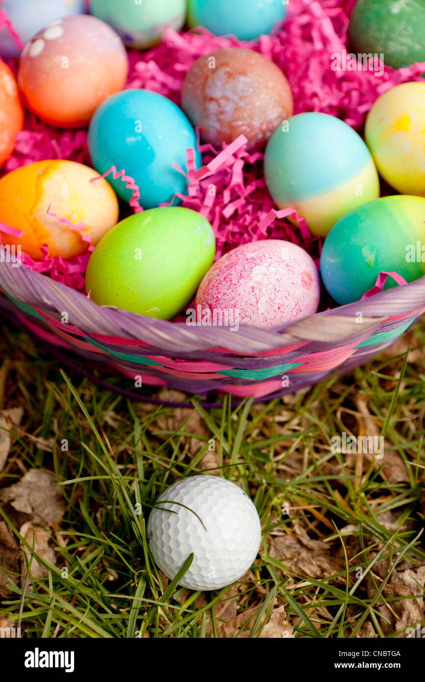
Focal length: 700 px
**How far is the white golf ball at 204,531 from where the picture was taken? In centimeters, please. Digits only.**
25

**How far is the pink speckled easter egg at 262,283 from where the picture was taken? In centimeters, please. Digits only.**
27

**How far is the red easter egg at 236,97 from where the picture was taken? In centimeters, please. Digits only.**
31

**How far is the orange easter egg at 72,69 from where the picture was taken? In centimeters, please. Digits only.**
31

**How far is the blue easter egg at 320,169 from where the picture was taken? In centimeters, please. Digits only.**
29

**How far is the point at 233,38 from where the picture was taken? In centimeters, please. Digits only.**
34

